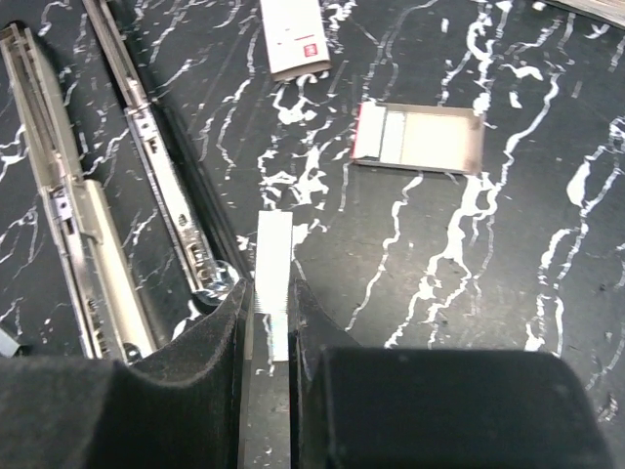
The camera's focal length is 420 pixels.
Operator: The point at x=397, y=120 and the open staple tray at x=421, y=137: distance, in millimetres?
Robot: Around 18 millimetres.
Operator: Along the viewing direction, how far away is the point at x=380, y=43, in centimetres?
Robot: That's 29.0 centimetres.
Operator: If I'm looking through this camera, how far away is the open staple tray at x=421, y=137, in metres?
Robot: 0.267 metres from the camera.
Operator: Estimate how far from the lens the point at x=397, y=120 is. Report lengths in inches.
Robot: Depth: 10.6 inches.
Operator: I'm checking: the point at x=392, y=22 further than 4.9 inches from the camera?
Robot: yes
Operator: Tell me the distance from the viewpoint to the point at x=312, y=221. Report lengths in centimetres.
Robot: About 27.2 centimetres.
